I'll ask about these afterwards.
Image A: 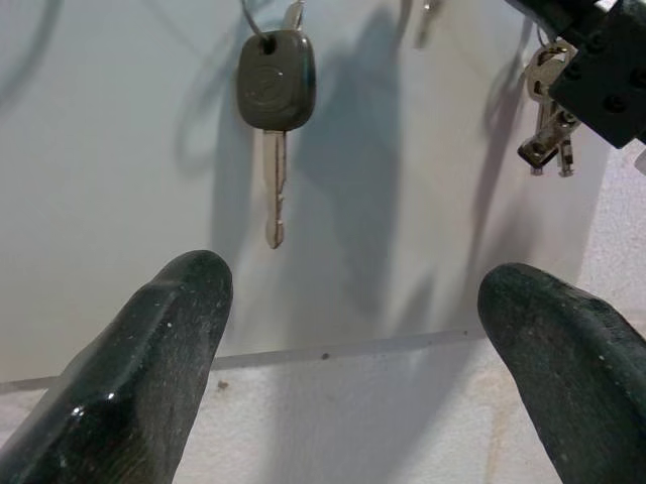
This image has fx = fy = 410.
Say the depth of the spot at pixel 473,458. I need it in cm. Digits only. 26.0
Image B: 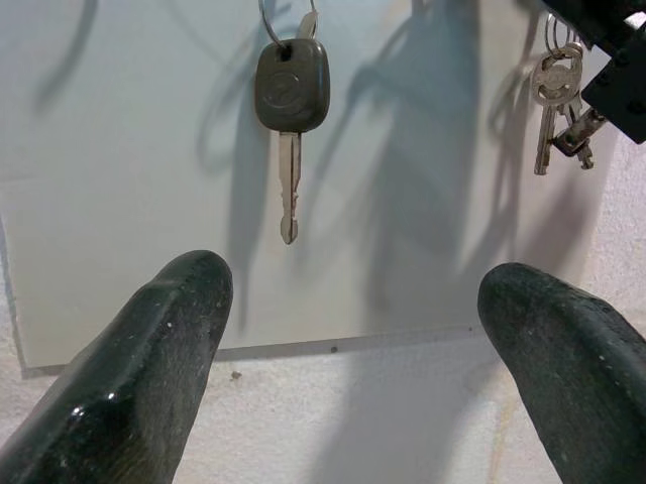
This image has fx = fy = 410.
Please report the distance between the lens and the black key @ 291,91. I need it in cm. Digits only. 15.5
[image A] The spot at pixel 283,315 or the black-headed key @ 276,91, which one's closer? black-headed key @ 276,91
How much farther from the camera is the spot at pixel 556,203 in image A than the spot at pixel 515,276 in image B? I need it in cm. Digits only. 11.7
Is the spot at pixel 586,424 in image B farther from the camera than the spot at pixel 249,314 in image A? No.
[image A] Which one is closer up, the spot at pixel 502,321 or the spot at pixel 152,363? spot at pixel 152,363
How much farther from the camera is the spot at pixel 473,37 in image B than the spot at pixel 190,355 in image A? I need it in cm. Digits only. 10.2
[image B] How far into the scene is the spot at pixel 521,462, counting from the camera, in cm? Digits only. 28.2
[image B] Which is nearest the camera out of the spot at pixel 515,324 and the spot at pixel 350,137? spot at pixel 515,324
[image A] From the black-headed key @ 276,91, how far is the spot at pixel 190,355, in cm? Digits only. 10.1
